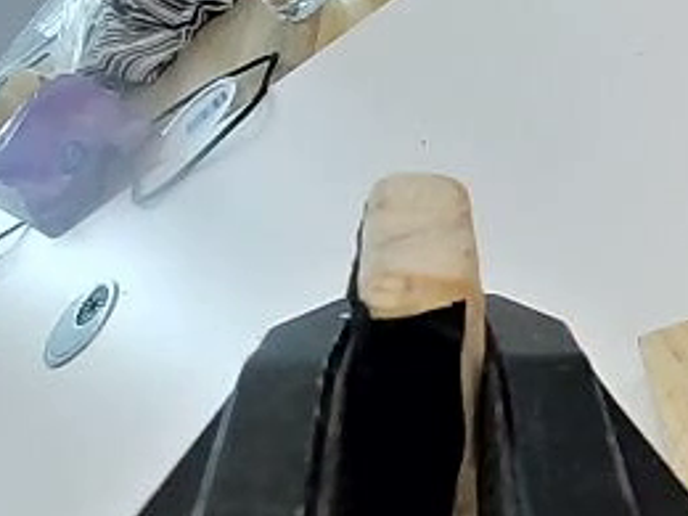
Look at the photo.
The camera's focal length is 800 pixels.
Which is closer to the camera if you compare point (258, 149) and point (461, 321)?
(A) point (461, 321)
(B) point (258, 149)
A
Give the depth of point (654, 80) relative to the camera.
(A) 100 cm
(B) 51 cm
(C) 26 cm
C
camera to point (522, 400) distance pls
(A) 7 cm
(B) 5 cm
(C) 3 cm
A
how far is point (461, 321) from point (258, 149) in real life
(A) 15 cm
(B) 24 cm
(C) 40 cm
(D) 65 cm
C
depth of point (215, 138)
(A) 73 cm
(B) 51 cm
B
